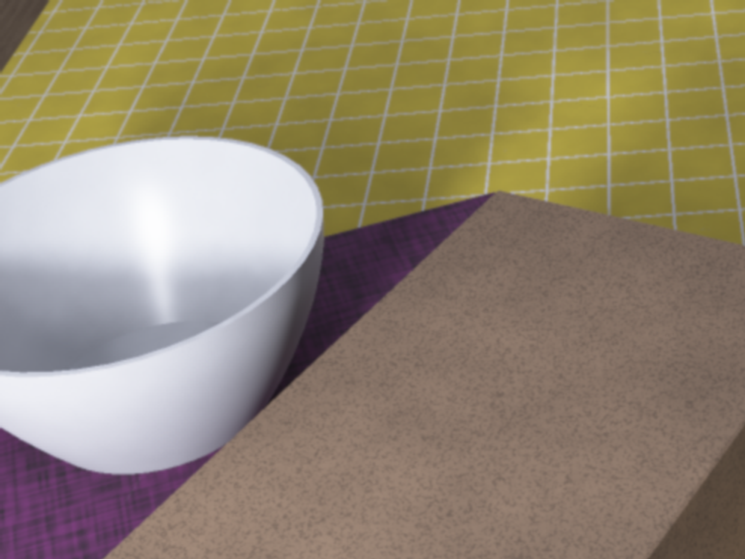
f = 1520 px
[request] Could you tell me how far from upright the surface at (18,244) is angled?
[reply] 21°
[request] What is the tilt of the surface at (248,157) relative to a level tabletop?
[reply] 82°
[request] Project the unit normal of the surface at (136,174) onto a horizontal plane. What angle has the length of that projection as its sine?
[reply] 75°
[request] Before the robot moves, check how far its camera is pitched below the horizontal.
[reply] 33°
